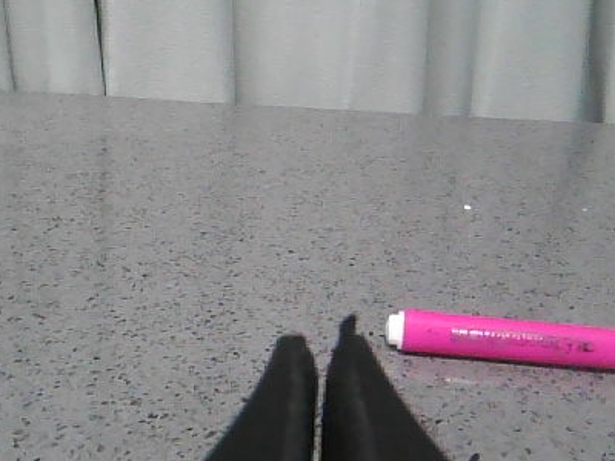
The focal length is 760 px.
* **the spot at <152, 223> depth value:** 16.0 in
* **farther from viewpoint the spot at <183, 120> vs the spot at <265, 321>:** the spot at <183, 120>
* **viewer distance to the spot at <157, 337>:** 12.1 in
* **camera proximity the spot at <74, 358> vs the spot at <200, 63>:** the spot at <74, 358>
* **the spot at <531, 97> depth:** 24.8 in
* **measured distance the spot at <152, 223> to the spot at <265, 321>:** 4.5 in
